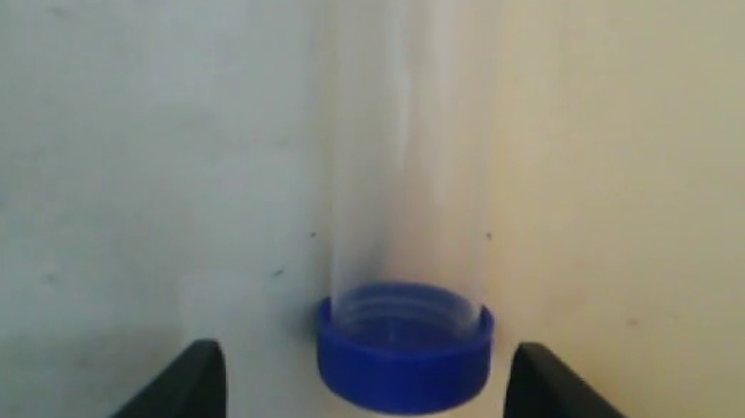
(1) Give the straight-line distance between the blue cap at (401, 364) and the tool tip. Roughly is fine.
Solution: About 1 cm.
